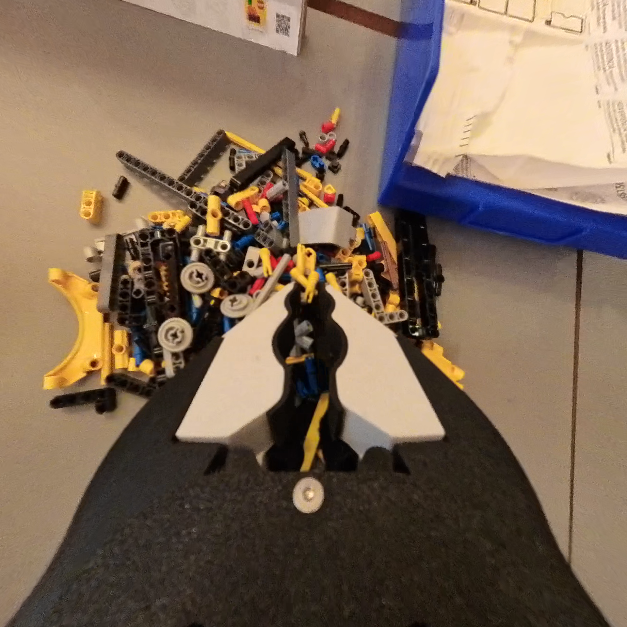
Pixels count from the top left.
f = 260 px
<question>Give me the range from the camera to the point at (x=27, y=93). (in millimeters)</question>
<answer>195 mm.</answer>
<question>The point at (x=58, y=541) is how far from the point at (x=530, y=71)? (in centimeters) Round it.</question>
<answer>Just about 42 cm.</answer>
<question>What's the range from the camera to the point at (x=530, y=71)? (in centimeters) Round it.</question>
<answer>Estimated at 18 cm.</answer>
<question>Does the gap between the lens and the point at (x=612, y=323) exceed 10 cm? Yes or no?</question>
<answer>yes</answer>
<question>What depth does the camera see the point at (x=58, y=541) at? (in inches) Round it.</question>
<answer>Estimated at 6 in.</answer>
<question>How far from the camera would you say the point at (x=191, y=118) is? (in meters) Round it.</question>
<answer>Estimated at 0.21 m.</answer>
